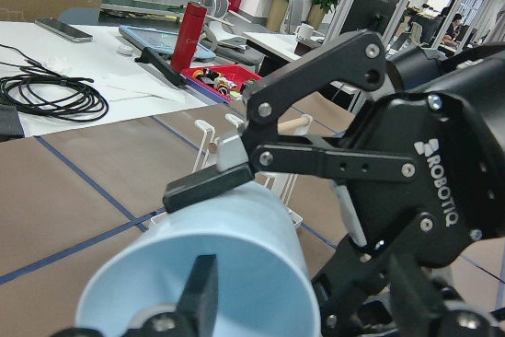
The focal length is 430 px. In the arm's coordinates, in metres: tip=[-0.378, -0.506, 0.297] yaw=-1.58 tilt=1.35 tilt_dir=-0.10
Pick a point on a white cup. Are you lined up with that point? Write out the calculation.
White cup: pixel (243, 225)
Spot straight below the gripper: (292, 310)
Gap right in the picture ≈ -0.031 m
Gap up in the picture ≈ -0.004 m
Picture right, in the arm's axes = (cos(yaw), sin(yaw)) = (cos(-1.58), sin(-1.58)) = (-0.009, -1.000)
Picture up, in the arm's axes = (-sin(yaw), cos(yaw)) = (1.000, -0.009)
Move = gap right * picture right + gap up * picture up = -0.031 * (-0.009, -1.000) + (-0.004) * (1.000, -0.009) = (-0.004, 0.031) m
New position = tip + move = (-0.378, -0.506) + (-0.004, 0.031) = (-0.382, -0.475) m
Distance to move = sqrt((-0.004)^2 + 0.031^2) = 0.031 m
Lined up (within 0.02 m)? 0.031 >= 0.02, so no
